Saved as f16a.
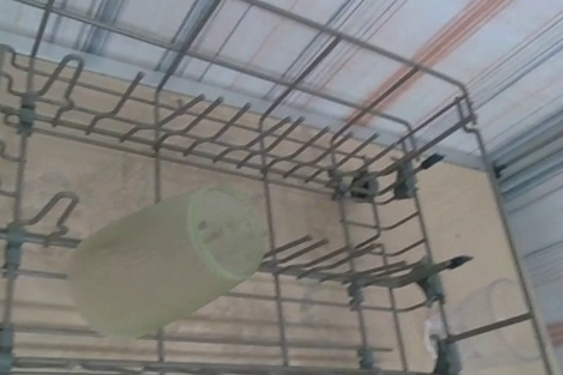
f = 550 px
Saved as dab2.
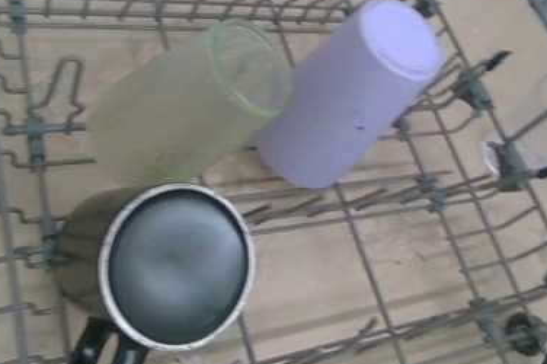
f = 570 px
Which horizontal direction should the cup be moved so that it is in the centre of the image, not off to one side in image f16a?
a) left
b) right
b) right

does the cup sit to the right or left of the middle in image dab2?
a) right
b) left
b) left

